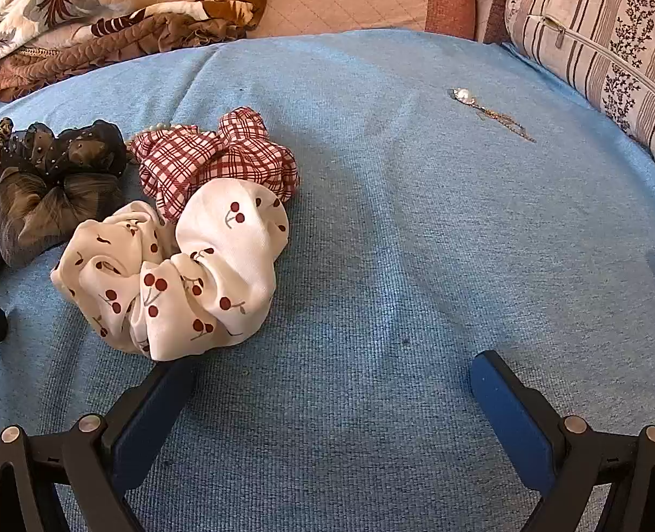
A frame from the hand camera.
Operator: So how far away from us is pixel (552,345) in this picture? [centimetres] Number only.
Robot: 11.4
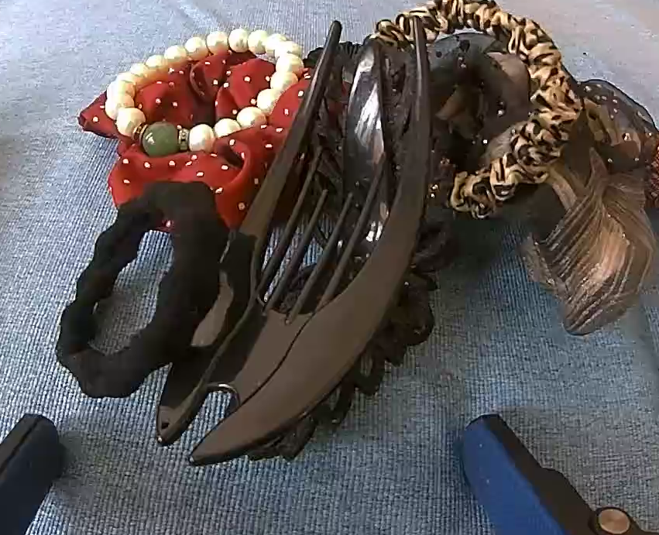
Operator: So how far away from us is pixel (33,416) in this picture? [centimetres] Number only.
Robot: 8.9
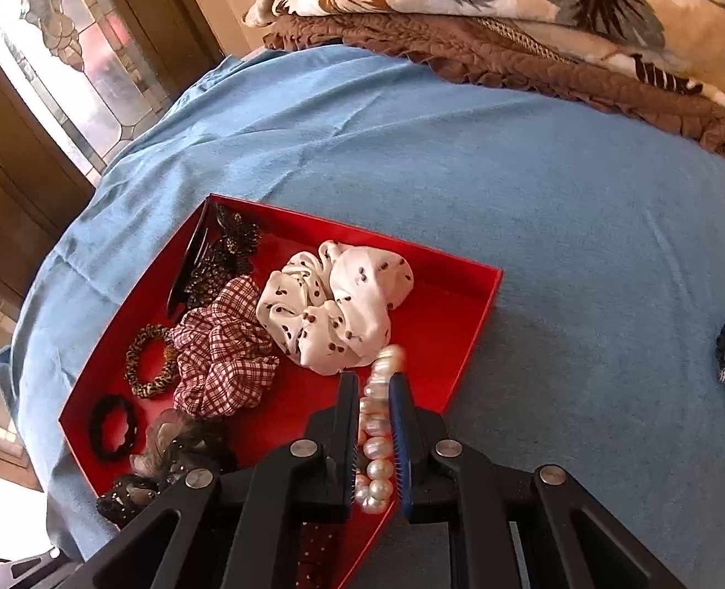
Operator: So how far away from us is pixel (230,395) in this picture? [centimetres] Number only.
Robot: 15.9
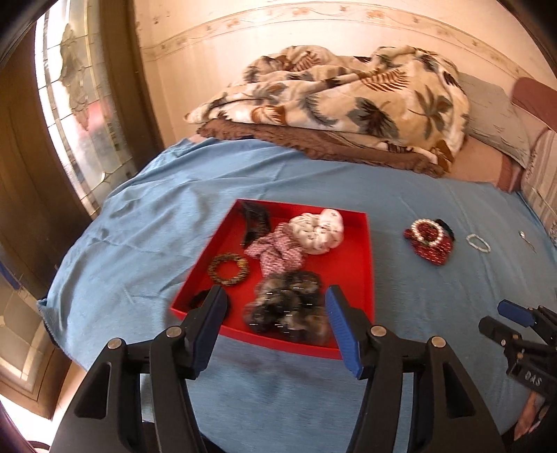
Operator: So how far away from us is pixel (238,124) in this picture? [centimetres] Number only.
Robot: 64.7
